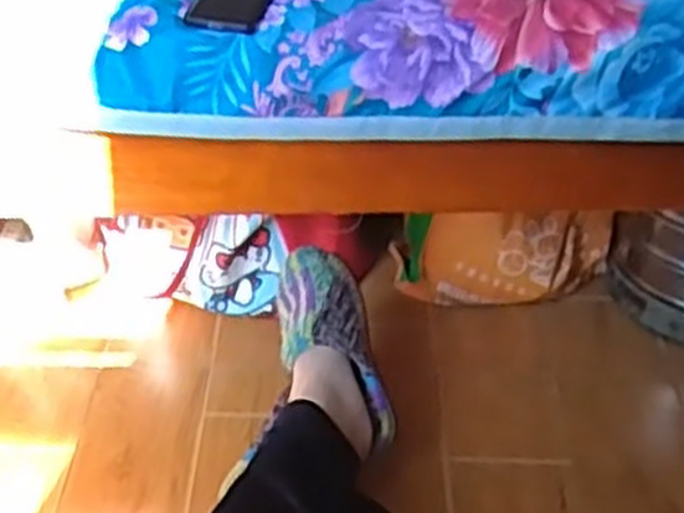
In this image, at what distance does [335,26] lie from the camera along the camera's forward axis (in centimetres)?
103.7

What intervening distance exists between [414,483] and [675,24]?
21.98 inches

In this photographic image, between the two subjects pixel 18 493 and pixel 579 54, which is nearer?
pixel 579 54

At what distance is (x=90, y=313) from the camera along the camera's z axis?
147.0 cm

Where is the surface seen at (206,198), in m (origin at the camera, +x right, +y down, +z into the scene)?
(-0.161, -0.067, 1.163)

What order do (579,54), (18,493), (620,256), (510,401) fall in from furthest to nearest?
(620,256) > (510,401) > (18,493) > (579,54)

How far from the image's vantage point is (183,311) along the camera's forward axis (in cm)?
146.2

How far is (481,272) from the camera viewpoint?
142.4cm

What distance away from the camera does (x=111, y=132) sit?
105.1cm

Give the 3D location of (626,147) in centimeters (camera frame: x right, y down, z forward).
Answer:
(29.6, -11.2, 110.3)

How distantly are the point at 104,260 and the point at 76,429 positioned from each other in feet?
1.021

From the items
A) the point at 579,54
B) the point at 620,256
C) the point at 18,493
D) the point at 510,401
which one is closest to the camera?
the point at 579,54

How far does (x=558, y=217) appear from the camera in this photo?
1.410 metres

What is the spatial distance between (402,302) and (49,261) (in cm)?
54.4

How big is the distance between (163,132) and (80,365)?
449 mm

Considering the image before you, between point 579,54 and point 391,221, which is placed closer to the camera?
point 579,54

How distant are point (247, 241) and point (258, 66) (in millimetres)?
372

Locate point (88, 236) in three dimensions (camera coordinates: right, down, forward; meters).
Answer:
(-0.395, -0.030, 1.514)

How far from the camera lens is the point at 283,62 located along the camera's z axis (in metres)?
1.033

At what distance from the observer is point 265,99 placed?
3.424 ft

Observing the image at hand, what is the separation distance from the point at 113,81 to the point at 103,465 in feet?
1.544

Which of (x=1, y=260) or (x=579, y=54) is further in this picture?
(x=1, y=260)

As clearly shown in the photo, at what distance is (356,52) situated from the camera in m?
1.034
